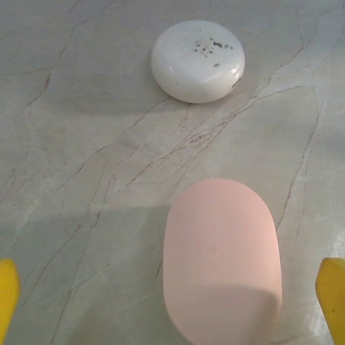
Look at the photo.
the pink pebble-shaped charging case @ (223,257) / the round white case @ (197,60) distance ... 3.8 inches
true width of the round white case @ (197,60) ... 1.9 inches
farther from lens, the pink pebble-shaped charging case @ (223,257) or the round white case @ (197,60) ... the round white case
